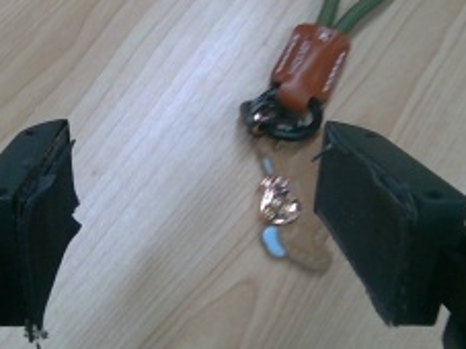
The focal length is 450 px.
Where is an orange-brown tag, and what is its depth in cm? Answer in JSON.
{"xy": [308, 68], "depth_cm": 18.7}
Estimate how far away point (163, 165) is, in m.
0.189
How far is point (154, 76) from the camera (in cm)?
20.1
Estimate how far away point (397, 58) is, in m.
0.204
